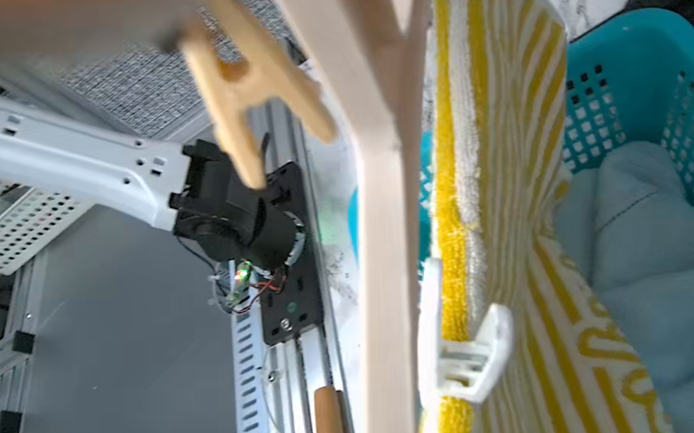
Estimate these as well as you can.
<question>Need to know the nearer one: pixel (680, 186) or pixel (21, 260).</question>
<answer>Pixel (680, 186)</answer>
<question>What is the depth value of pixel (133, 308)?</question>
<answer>68.8 centimeters</answer>
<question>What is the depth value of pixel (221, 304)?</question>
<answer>59.4 centimeters</answer>
